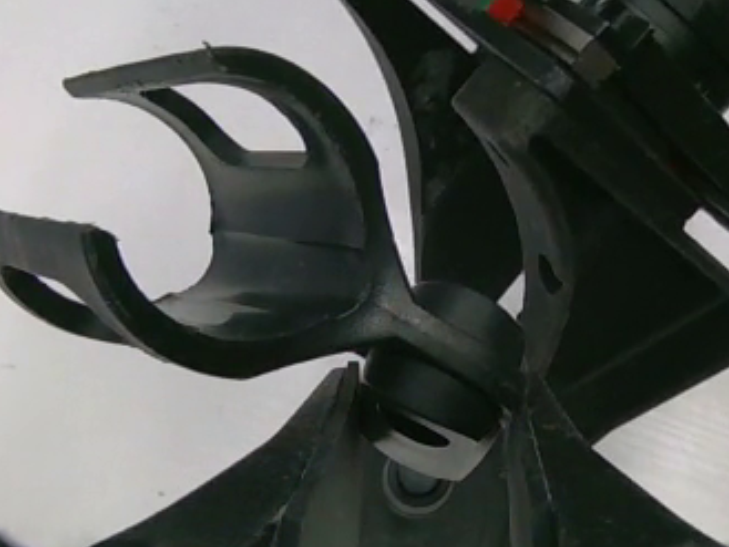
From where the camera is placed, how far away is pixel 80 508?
40.3cm

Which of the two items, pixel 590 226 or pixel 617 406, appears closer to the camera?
pixel 590 226

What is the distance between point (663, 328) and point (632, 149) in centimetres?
5.7

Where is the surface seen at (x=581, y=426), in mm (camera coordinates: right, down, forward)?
(55, 39, 215)

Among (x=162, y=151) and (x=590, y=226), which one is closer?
(x=590, y=226)

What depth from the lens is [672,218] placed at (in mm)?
179

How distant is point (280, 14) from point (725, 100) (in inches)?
13.16

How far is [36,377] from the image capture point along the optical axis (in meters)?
0.42

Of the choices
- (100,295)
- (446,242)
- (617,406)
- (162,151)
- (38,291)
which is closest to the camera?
(100,295)

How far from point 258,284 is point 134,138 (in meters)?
0.35

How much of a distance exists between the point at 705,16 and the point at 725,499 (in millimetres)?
289

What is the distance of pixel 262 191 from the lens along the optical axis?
130 millimetres

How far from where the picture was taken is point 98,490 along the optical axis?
40.5cm

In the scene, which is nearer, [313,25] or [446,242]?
[446,242]

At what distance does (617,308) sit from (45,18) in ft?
1.28

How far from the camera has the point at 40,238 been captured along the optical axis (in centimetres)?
10.4

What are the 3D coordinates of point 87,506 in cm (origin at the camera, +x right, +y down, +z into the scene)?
(-12.2, 10.4, 40.3)

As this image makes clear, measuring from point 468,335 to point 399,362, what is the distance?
1.1 cm

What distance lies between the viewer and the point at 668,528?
0.08 metres

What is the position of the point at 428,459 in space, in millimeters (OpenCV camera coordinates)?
(10, 29, 136)

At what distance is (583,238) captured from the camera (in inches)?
7.06

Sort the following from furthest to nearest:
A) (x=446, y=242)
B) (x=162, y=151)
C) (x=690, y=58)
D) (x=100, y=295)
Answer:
(x=162, y=151) → (x=446, y=242) → (x=690, y=58) → (x=100, y=295)

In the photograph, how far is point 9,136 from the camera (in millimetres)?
461
